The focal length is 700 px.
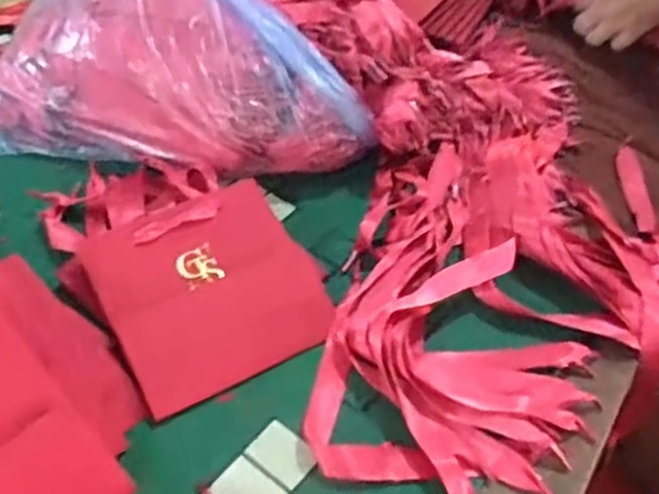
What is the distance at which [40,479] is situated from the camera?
38.8 centimetres

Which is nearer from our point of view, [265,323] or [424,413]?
[424,413]

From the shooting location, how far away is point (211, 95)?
0.539 m

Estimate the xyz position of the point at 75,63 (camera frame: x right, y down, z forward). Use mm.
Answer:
(-202, -146, 556)

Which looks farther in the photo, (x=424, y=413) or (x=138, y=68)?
(x=138, y=68)

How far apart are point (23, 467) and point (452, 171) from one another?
376 millimetres

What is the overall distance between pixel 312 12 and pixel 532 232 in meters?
0.244

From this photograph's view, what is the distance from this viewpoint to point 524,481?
1.372ft

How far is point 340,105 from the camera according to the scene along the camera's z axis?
0.550m

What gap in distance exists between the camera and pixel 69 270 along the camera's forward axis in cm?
49.1

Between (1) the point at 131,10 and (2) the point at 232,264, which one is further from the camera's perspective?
(1) the point at 131,10

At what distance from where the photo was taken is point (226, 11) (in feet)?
1.883

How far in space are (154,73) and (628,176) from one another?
1.325 ft

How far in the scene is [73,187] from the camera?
1.896 ft

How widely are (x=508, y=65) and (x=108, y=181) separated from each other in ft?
1.285

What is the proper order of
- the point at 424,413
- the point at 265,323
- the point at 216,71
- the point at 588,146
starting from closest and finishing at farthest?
the point at 424,413 → the point at 265,323 → the point at 216,71 → the point at 588,146

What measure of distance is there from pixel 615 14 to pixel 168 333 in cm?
55.5

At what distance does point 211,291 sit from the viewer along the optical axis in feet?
1.614

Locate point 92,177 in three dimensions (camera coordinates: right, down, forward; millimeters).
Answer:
(-199, -58, 584)

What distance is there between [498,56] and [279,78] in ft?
0.828

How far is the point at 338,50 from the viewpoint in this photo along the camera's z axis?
57.6cm

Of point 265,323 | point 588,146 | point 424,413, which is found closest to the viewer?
point 424,413

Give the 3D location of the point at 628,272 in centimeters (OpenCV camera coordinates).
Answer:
(21.3, 1.8, 49.8)
